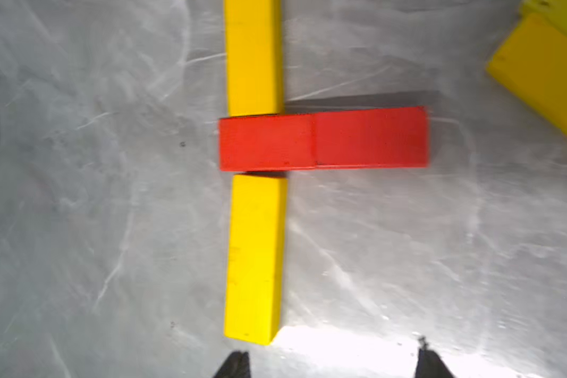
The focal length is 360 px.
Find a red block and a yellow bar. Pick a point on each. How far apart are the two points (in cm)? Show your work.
Red block: at (371, 139), depth ≈ 18.8 cm
Yellow bar: at (254, 87), depth ≈ 20.5 cm
Offset across the image ≈ 7.0 cm
Depth offset = 20.5 - 18.8 = 1.7 cm
Straight-line distance = sqrt(offset across the image^2 + depth offset^2) = sqrt(7.0^2 + 1.7^2) = 7.2 cm
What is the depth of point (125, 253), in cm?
24.7
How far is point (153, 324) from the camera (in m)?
0.242
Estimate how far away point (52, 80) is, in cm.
26.0
